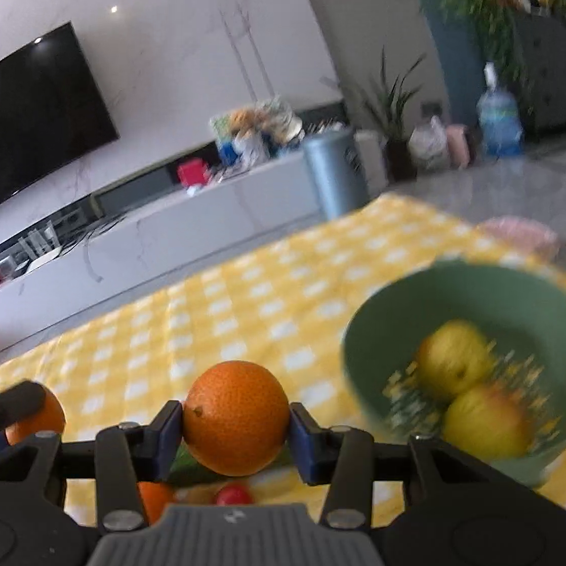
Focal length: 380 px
**what depth is the green bowl at
Measure in centimetres.**
22.5 centimetres

**Estimate the camera's range to the small red fruit. Measure in centimetres.**
25.0 centimetres

**I need the width of the dimpled round orange. Measure in centimetres.**
3.5 centimetres

**Depth of the yellow-and-white checked cloth from the viewer (centimetres)?**
50.4 centimetres

